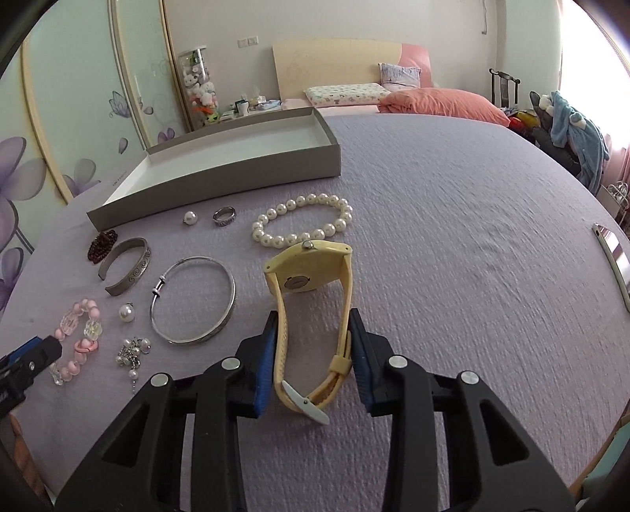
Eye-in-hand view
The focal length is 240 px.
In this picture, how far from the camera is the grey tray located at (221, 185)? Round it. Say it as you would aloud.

twenty-two centimetres

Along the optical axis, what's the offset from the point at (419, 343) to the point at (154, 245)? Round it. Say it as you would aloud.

eight centimetres

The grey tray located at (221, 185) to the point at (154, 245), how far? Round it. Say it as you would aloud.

nine centimetres

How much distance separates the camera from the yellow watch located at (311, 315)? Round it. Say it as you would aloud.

thirteen centimetres

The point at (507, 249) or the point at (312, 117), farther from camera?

the point at (312, 117)

